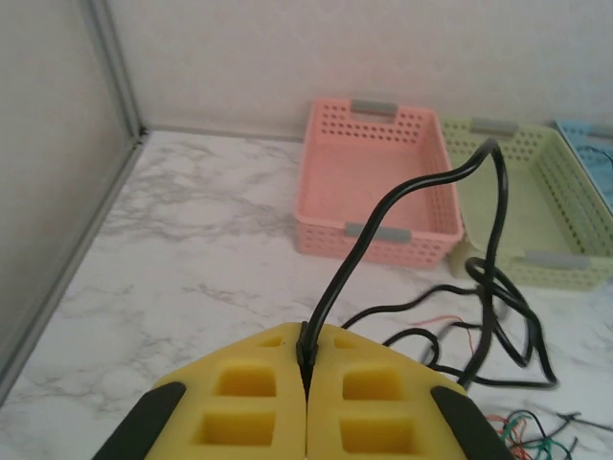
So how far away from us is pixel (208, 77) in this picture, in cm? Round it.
About 64 centimetres from the camera.
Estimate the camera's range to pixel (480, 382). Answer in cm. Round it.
Maybe 42 centimetres.
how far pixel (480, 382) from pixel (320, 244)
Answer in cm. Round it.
It's about 25 centimetres.
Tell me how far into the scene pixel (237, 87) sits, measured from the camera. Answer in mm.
It's 654 millimetres away.
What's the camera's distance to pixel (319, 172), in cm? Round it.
63 centimetres, roughly.
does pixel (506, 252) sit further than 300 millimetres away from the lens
yep
